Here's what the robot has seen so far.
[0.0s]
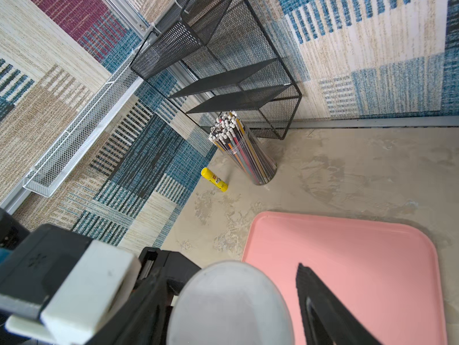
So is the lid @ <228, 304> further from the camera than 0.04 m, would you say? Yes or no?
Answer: yes
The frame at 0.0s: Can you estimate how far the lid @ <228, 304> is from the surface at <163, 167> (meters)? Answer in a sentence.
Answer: The distance from the surface at <163, 167> to the lid @ <228, 304> is 0.679 m.
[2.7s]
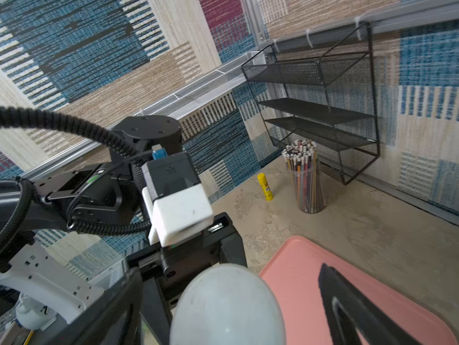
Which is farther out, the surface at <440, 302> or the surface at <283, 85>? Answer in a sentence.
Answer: Between the surface at <440, 302> and the surface at <283, 85>, the one lying at greater depth is the surface at <283, 85>.
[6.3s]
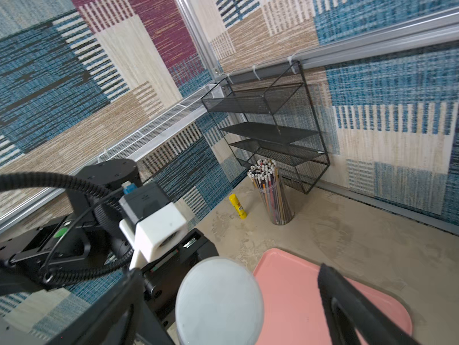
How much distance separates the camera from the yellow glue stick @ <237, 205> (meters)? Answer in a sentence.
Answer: The camera's distance to the yellow glue stick @ <237, 205> comes out to 0.662 m.
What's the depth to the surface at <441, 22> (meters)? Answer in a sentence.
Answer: In this image, the depth of the surface at <441, 22> is roughly 0.239 m.
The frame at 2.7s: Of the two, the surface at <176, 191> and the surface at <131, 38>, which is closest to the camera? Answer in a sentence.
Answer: Weighing the surface at <176, 191> against the surface at <131, 38> for camera distance, the nearer is the surface at <176, 191>.
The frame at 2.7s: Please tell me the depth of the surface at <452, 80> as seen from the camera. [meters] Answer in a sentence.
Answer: The picture puts the surface at <452, 80> at a depth of 0.326 m.
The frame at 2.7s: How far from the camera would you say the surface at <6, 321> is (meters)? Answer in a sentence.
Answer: The depth of the surface at <6, 321> is 0.640 m.
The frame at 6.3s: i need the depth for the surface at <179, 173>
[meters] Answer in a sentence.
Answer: The range from the camera to the surface at <179, 173> is 0.778 m.
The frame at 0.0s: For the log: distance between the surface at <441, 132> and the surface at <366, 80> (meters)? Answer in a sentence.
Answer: The distance from the surface at <441, 132> to the surface at <366, 80> is 0.152 m.
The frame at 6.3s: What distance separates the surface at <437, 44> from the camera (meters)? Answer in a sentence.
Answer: From where the picture was taken, the surface at <437, 44> is about 0.287 m away.
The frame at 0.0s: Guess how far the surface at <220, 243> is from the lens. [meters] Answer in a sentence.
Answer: The z-distance from the camera to the surface at <220, 243> is 0.513 m.
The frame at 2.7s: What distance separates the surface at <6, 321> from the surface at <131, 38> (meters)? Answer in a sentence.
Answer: distance from the surface at <6, 321> to the surface at <131, 38> is roughly 0.926 m
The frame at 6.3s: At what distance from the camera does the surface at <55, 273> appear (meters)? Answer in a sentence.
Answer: The surface at <55, 273> sits 0.215 m from the camera.
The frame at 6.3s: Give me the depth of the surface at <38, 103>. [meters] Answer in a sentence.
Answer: The distance between the lens and the surface at <38, 103> is 0.521 m.
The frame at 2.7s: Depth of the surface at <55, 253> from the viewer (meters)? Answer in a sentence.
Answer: From the look of it, the surface at <55, 253> is 0.685 m from the camera.
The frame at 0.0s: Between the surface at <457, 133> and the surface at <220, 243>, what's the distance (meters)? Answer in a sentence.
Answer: Taking depth into account, the surface at <457, 133> and the surface at <220, 243> are 0.504 m apart.
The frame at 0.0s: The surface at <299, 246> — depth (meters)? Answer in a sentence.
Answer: The surface at <299, 246> is at a depth of 0.377 m.
